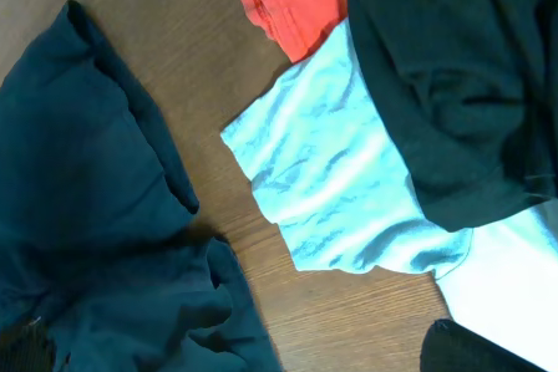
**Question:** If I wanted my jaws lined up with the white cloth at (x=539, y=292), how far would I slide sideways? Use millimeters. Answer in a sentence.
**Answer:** Lining my fingers up with the white cloth at (x=539, y=292) takes a sideways move of 192 millimeters right.

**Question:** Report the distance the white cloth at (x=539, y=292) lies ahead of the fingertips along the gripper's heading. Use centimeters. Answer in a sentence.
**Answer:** Ignoring sideways offset, the white cloth at (x=539, y=292) is ahead of the fingertips along the approach axis by 13.4 centimeters.

